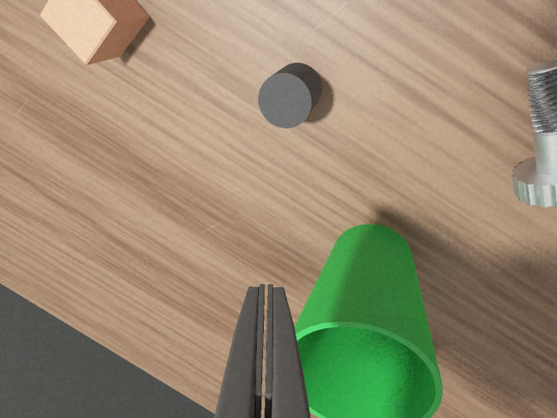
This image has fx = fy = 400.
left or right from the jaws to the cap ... right
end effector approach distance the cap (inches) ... 4.1
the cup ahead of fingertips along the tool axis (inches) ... 1.9
